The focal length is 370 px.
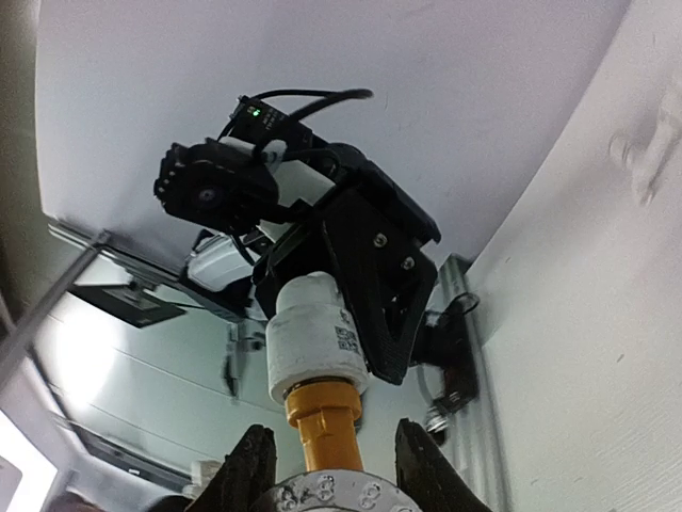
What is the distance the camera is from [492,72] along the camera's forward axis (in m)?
0.47

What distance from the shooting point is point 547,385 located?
352 millimetres

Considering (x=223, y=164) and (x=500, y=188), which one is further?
(x=500, y=188)

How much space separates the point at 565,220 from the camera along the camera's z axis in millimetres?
431

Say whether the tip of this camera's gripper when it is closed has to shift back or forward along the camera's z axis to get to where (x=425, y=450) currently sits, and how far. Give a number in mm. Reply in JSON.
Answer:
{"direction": "back", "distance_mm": 18}

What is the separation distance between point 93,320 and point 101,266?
97.1cm

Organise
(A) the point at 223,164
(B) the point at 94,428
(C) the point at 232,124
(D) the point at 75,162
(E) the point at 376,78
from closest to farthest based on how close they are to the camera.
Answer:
(A) the point at 223,164 < (C) the point at 232,124 < (E) the point at 376,78 < (D) the point at 75,162 < (B) the point at 94,428

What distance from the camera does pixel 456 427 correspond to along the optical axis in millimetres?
466

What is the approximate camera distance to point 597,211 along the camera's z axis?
375 mm

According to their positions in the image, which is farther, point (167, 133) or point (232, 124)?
point (167, 133)

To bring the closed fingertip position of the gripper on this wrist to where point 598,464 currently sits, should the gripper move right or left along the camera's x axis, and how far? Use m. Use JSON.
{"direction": "right", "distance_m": 0.242}

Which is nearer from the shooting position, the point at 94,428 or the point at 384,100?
the point at 384,100

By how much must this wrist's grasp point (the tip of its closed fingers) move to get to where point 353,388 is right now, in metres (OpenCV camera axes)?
(0.005, -0.005, 0.029)

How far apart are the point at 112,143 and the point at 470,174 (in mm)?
662

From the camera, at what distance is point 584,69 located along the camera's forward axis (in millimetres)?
430

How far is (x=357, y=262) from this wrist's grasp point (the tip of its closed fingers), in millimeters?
82

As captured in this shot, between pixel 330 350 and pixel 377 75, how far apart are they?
0.49 meters

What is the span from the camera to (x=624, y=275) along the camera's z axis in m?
0.30

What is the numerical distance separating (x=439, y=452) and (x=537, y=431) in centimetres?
36.0

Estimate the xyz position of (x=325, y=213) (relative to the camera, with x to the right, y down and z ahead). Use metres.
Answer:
(-0.004, -0.020, 0.176)

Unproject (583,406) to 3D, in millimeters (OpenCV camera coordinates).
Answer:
(252, 152, 290)

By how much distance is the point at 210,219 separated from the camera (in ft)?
0.55

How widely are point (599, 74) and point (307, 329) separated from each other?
0.60 metres

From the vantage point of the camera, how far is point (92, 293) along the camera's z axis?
0.64 meters

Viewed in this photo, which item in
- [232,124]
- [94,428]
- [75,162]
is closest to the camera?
[232,124]

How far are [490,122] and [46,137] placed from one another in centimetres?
87.5

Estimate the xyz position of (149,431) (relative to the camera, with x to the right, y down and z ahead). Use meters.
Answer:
(-1.229, 1.170, 2.063)
